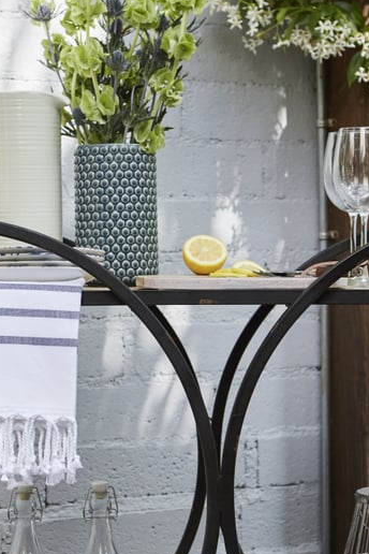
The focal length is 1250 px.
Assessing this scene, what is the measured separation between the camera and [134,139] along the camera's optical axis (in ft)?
6.74

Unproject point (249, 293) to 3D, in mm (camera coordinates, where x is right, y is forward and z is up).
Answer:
(94, 1813, -24)

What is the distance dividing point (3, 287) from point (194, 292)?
28cm

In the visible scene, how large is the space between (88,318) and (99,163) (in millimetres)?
611

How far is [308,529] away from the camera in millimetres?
2687

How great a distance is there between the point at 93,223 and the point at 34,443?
358 mm

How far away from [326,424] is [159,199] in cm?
61

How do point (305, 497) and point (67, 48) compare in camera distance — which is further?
point (305, 497)

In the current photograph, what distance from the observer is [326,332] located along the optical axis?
2688 millimetres

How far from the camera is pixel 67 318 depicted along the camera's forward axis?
179 centimetres

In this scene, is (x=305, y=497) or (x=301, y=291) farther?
(x=305, y=497)

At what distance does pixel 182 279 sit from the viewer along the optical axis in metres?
1.84

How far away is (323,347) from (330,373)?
6cm

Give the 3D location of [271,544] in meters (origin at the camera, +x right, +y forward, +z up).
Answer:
(0.19, 2.66, -0.58)

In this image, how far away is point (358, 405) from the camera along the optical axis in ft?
8.47

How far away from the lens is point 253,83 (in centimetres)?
265

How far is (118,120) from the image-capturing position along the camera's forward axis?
201 centimetres

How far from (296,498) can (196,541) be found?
9.7 inches

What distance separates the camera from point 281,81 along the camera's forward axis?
267cm

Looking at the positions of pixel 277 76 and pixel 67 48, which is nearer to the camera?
pixel 67 48

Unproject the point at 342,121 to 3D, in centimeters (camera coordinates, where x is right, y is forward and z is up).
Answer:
(33, 262, 32)
